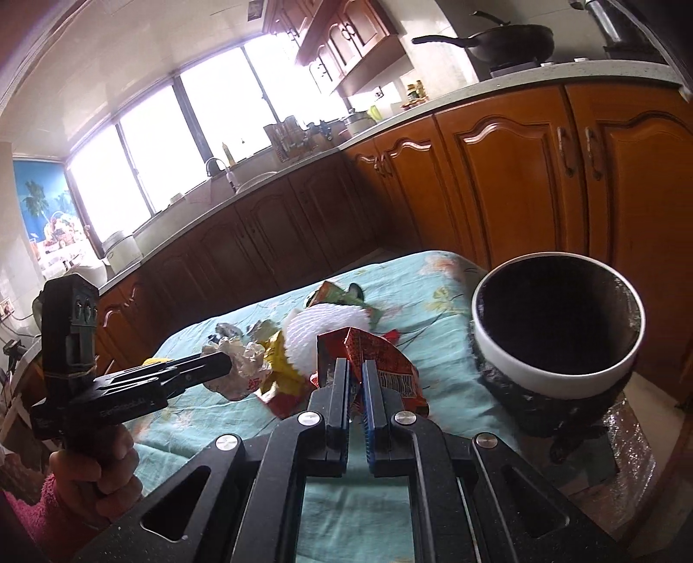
> Give the 3D distance separating pixel 137,303 and pixel 507,427.
5.1 ft
> Now determine: pixel 507,427 or pixel 336,75, which is farther from the camera?
pixel 336,75
> what is distance of pixel 163,211 to the camera
5.3 ft
> Pixel 403,201 vs pixel 362,257, which is nearer the lens?
pixel 403,201
> Where along the depth axis is pixel 259,111, counting from the camera?
5.7 ft
> Guess how far pixel 137,303 is from the lens.
3.5 ft
> In the actual world, pixel 163,211 is how far from pixel 362,257?
5.2 ft
